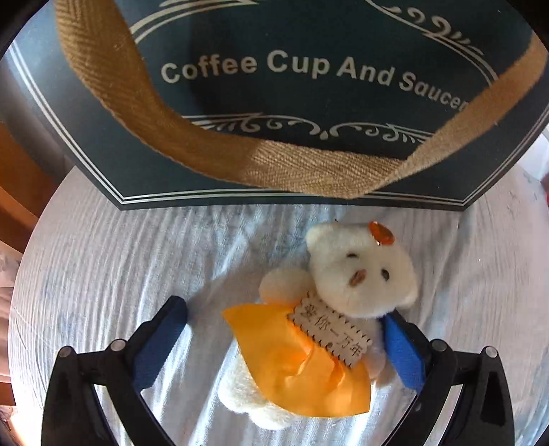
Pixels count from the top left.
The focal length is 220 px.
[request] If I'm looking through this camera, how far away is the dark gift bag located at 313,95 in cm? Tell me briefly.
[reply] Around 6.2 centimetres.
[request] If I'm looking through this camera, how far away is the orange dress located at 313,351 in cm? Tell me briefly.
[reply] Around 7.1 centimetres.
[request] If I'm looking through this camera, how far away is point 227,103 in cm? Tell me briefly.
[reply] Around 6.6 centimetres.
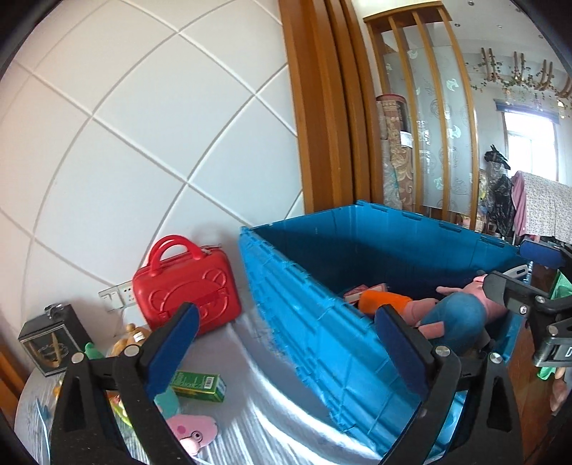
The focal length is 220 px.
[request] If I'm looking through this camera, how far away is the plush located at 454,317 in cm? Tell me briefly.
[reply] Around 22.5 centimetres.
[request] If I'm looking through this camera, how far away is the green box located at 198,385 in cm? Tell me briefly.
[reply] Around 37.3 centimetres.
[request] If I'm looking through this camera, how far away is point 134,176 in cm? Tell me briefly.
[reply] Around 53.3 centimetres.
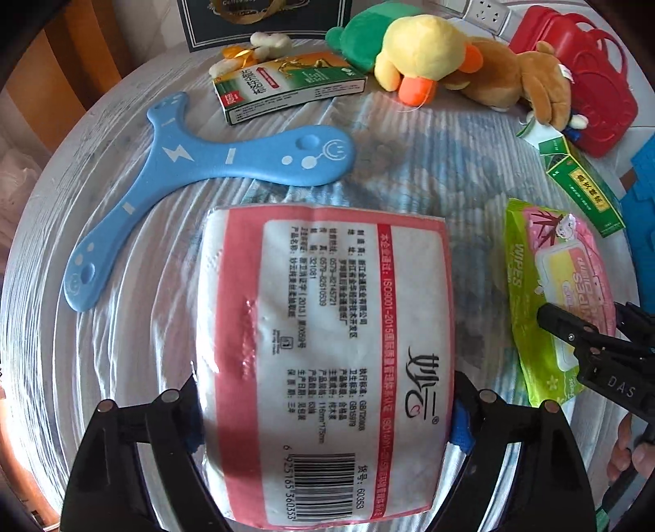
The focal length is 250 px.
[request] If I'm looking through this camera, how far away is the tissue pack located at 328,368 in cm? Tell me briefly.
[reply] Around 7.2 centimetres.
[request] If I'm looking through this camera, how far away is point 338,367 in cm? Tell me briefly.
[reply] Around 7.2 centimetres.
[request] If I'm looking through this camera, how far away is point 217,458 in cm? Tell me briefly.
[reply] Around 6.2 centimetres.
